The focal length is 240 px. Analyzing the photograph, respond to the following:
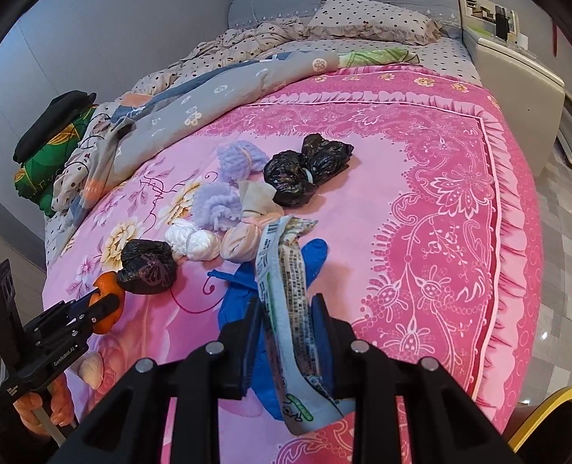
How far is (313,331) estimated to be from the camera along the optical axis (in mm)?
97

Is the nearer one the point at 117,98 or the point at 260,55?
the point at 117,98

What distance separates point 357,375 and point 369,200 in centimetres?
20.2

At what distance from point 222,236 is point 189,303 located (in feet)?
0.27

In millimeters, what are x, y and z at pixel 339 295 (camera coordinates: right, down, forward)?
(46, 54, 192)

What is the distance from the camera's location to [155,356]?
197 millimetres

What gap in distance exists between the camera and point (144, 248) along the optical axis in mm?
244

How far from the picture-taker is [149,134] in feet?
1.78

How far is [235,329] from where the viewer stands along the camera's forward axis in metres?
0.09

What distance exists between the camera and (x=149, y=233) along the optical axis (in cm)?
32.8

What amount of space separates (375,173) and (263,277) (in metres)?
0.20

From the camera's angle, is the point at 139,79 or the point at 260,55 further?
the point at 139,79

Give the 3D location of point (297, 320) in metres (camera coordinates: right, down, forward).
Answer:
(0.005, 0.040, 0.102)

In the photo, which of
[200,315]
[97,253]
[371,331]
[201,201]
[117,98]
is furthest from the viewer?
[117,98]

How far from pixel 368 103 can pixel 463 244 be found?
0.31 m

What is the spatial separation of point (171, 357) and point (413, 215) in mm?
284

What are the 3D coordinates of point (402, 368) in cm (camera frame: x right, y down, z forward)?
(4.2, 4.8, 6.6)

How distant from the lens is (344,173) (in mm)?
274

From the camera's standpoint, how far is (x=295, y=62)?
0.53 m

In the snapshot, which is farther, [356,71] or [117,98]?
[117,98]

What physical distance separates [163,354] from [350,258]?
0.21 meters

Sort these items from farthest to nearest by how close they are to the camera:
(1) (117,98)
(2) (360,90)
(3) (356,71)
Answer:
(1) (117,98)
(3) (356,71)
(2) (360,90)

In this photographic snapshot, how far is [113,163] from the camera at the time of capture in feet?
1.54
